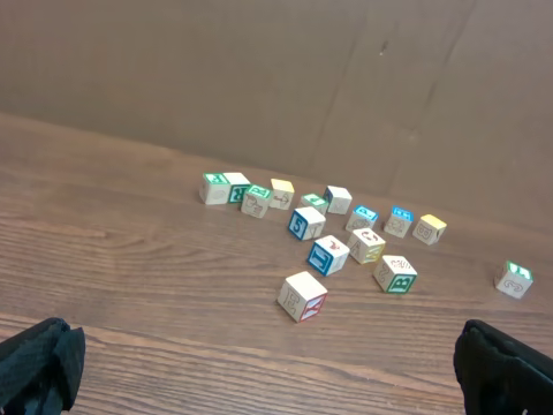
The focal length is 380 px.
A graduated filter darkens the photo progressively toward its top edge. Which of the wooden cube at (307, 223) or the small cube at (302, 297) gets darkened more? The wooden cube
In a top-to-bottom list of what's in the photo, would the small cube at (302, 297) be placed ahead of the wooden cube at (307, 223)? No
